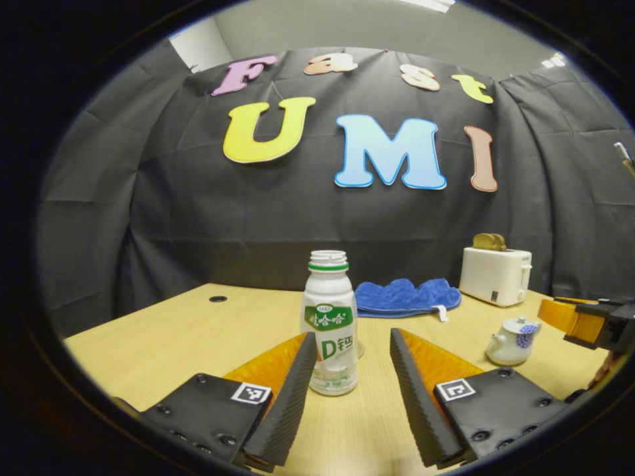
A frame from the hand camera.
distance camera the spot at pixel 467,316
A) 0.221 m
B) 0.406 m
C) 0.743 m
B)
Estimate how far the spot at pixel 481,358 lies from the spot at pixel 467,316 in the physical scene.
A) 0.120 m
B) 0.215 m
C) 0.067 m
B)
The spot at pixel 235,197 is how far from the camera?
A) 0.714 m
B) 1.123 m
A)
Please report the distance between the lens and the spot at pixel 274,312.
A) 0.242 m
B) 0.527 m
B)
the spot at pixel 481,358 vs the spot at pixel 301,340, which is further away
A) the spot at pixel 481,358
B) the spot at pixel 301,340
A)
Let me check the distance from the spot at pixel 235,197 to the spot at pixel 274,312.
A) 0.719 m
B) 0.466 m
B)
